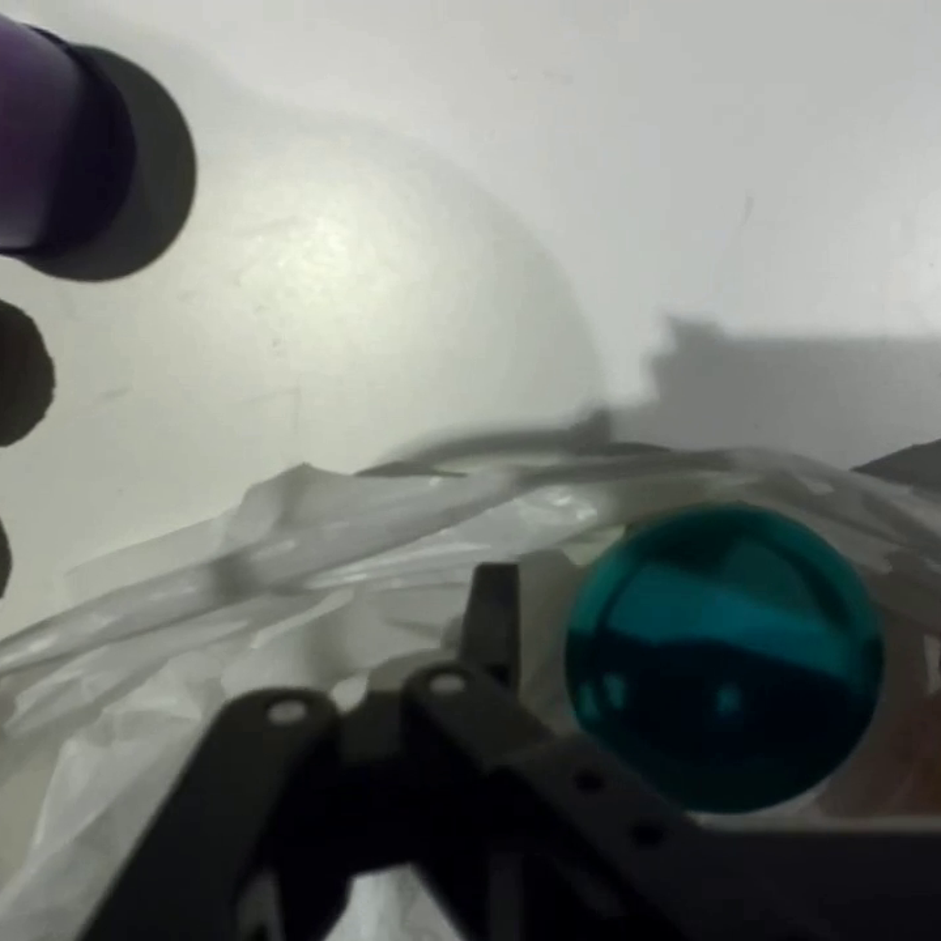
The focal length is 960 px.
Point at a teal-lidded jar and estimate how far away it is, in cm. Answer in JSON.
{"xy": [727, 664], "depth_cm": 15.8}
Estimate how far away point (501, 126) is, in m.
0.20
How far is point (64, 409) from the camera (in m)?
0.21
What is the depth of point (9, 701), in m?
0.17
